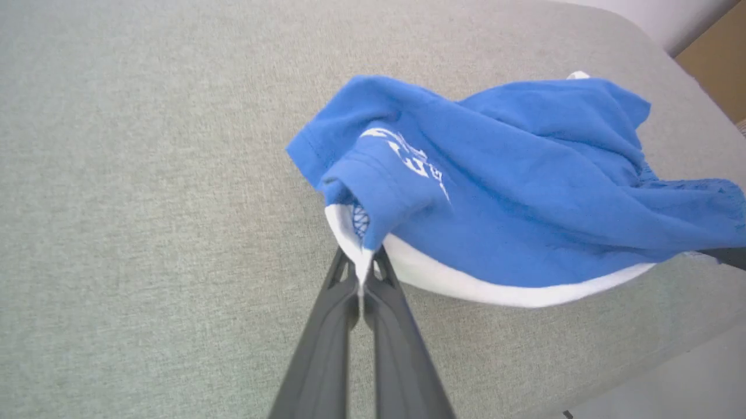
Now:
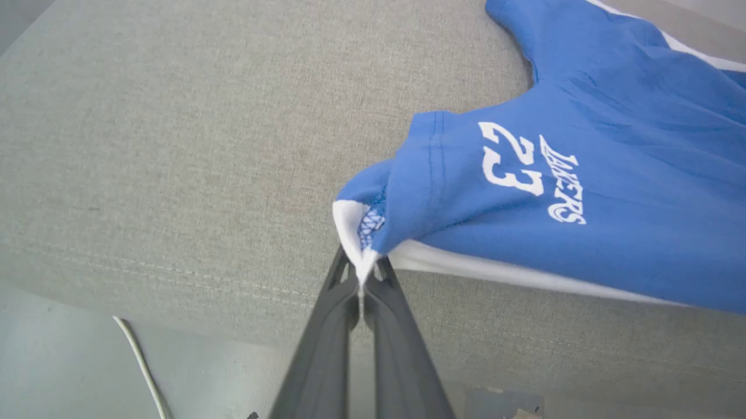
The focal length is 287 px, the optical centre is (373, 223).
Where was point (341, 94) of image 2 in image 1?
[91, 280]
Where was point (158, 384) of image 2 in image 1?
out of view
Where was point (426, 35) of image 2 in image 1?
[185, 156]
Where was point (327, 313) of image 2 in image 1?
on the gripper
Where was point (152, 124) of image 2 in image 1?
out of view
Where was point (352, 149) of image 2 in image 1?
[124, 350]
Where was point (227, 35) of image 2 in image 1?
out of view
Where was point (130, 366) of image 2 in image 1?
out of view
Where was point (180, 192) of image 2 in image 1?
out of view
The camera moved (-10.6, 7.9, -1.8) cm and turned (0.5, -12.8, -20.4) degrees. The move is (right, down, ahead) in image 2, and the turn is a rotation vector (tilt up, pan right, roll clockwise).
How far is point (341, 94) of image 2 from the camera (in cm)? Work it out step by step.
In image 1: (91, 280)
Lens distortion: too large to triangulate
Depth by eye: about 21.3 cm
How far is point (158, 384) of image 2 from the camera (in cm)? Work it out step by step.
In image 1: out of view, so can't triangulate
Depth by eye: about 41.8 cm
